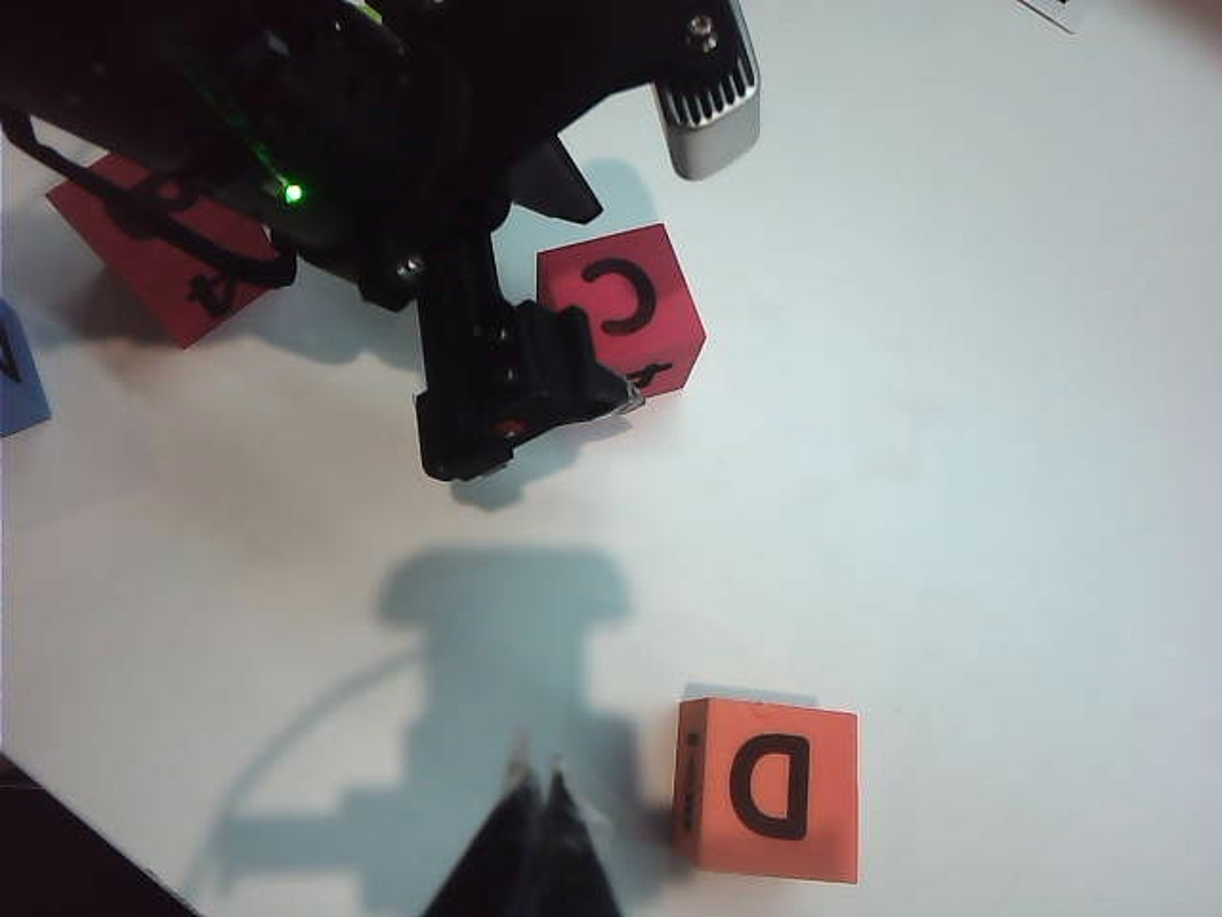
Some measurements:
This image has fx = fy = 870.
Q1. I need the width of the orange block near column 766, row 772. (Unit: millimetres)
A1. 63 millimetres

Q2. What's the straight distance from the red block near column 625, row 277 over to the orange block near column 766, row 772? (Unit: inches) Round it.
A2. 7 inches

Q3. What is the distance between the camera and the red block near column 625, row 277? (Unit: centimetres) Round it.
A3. 32 centimetres

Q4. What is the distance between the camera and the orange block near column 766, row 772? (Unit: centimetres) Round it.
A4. 28 centimetres

